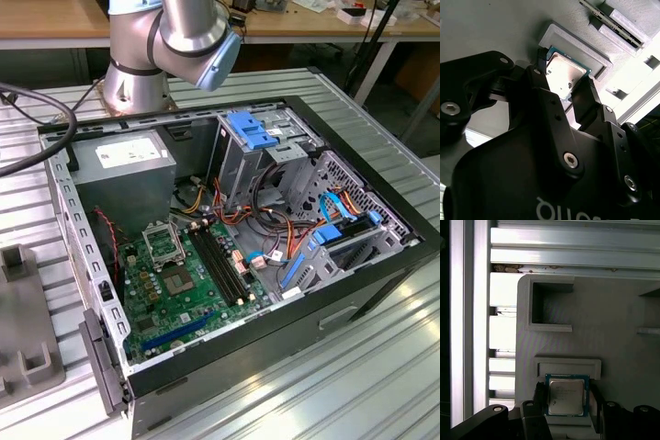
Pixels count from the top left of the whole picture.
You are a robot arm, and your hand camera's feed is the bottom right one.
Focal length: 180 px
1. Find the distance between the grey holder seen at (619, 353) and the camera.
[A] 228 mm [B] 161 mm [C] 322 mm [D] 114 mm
B
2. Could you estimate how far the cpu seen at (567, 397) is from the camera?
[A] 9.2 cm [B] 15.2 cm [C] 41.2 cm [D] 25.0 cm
B
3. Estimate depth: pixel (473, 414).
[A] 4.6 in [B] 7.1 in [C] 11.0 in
B
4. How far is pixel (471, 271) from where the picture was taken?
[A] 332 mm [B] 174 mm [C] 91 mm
B
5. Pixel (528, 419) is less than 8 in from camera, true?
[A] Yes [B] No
A
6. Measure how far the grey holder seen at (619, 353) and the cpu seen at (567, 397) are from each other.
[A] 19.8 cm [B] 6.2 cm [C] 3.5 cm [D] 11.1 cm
B
